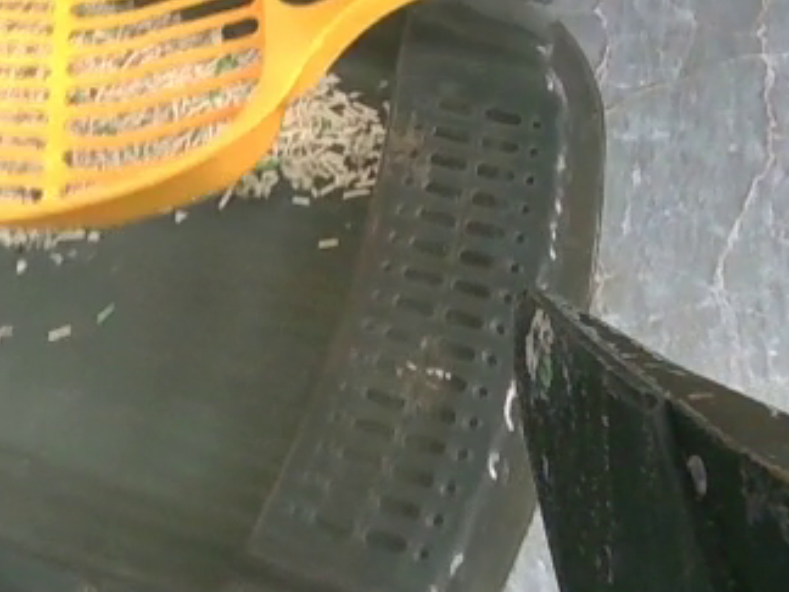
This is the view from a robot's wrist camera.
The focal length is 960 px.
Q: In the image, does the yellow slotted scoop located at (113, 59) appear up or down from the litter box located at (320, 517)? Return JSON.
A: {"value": "up"}
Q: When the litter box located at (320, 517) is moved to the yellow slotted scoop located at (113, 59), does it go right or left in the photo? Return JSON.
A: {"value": "left"}
